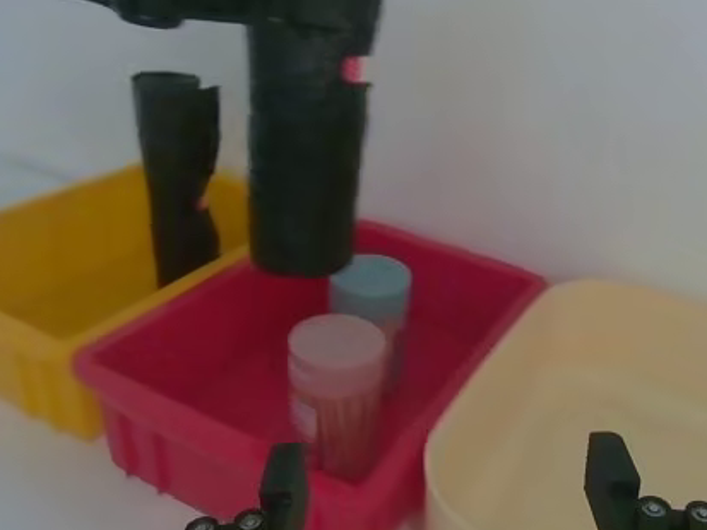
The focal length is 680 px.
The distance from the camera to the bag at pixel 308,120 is 29.2 centimeters.
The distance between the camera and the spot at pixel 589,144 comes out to 43.2 centimeters.
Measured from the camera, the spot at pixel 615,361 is 45.7 centimeters away.
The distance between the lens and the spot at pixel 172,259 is 51.1 centimeters.
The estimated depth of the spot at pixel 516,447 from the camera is 40.2 centimeters.
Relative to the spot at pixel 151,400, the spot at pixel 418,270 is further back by 17.5 centimeters.
